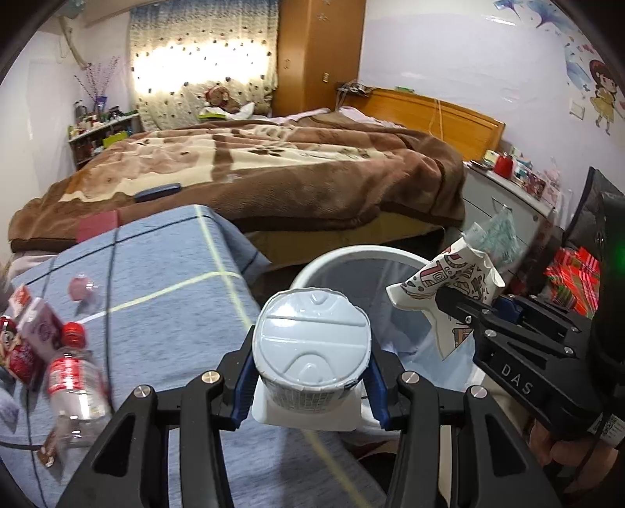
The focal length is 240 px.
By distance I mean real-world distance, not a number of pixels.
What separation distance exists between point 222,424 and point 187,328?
17.6 cm

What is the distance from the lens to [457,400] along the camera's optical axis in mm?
63

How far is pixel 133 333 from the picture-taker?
196 millimetres

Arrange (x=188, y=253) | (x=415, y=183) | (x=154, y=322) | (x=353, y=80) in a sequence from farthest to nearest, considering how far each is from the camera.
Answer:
(x=353, y=80) > (x=415, y=183) > (x=188, y=253) > (x=154, y=322)

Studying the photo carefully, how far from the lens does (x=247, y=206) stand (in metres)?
0.541

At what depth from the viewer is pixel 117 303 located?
0.716 ft

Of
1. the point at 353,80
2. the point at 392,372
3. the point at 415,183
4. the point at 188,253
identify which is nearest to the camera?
the point at 392,372

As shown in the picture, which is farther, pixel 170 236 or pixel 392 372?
pixel 170 236

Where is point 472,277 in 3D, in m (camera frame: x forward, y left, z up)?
(0.134, -0.109, -0.005)

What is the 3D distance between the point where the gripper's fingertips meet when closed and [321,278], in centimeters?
17.0

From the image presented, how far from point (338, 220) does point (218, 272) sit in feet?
1.492

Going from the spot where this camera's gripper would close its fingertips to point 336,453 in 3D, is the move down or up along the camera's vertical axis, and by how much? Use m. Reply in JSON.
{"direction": "down", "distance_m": 0.103}

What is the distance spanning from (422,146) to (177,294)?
107.8 cm

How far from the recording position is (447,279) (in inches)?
5.70

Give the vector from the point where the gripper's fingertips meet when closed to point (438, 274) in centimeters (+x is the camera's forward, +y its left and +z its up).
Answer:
(1.6, -8.8, 3.1)

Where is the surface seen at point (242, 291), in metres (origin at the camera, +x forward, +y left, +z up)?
(0.259, 0.074, -0.025)

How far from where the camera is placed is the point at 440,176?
2.428 feet

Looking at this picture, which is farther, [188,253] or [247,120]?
[247,120]

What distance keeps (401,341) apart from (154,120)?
264.8cm

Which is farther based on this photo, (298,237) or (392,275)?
(298,237)

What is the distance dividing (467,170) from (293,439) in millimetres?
1057

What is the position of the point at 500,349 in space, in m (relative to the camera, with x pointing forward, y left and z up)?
(0.079, -0.087, -0.036)

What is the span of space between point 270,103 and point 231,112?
49.8 centimetres

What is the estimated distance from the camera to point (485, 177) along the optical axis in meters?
0.695

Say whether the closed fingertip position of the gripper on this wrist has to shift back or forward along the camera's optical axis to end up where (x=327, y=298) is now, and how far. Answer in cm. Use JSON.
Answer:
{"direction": "back", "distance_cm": 3.2}

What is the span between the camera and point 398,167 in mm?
741

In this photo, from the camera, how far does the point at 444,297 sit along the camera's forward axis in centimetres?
14.8
